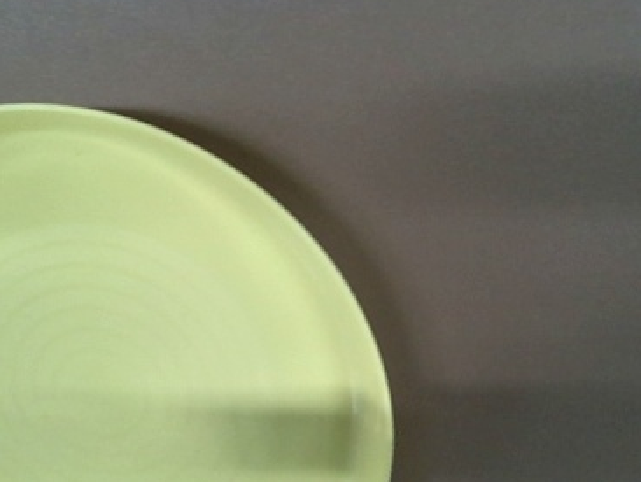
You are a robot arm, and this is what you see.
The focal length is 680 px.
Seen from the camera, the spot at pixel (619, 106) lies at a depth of 16.9 centimeters.
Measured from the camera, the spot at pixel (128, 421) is 20.5 centimeters away.
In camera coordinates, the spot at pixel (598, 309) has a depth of 18.3 centimeters.
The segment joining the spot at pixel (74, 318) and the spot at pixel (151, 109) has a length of 6.7 centimeters.
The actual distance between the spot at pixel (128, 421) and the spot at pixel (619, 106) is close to 16.3 centimeters.
